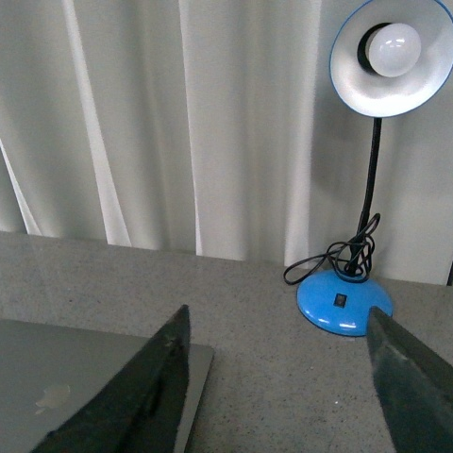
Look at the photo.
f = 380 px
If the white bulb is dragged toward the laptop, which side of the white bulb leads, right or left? left
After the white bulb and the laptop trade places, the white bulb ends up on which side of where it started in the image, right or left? left
